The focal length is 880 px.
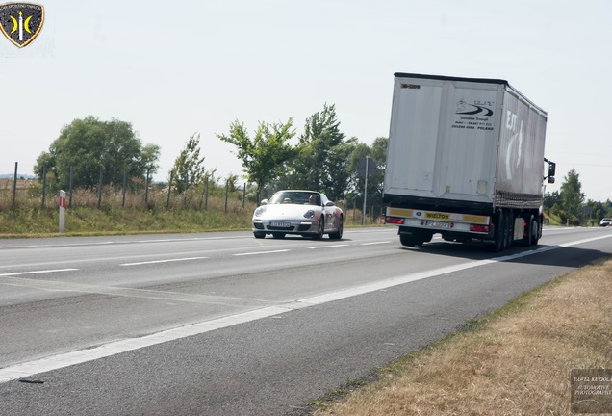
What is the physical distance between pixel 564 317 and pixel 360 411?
5.06m

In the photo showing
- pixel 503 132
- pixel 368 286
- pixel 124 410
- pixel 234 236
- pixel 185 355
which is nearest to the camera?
pixel 124 410

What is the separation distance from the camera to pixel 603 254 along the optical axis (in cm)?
2491

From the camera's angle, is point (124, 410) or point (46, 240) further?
point (46, 240)

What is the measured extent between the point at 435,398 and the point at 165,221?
29.2m

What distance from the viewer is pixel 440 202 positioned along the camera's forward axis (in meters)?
21.8

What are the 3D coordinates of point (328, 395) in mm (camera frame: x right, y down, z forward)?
(138, 1142, 5383)

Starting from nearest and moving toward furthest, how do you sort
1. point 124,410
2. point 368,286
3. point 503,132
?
point 124,410
point 368,286
point 503,132

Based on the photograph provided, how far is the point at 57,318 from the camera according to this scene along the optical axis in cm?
810

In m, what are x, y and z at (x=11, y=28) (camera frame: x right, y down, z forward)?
(-7.91, -4.81, 23.66)

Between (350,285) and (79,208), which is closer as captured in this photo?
(350,285)

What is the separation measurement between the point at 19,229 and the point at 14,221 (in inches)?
38.7

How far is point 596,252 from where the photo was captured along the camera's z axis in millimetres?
26156

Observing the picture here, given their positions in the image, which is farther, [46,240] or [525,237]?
[525,237]

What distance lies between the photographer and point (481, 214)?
2183 centimetres

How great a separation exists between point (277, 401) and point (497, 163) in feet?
55.1

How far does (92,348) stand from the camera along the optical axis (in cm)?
665

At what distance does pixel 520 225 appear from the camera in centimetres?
2647

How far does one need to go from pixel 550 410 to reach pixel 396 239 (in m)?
24.5

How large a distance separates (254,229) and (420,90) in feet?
22.0

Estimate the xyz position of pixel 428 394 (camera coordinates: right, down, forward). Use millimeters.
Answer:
(731, 1110, 5258)

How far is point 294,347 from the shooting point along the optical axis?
23.3ft

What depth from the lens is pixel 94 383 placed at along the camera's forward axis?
17.7 ft
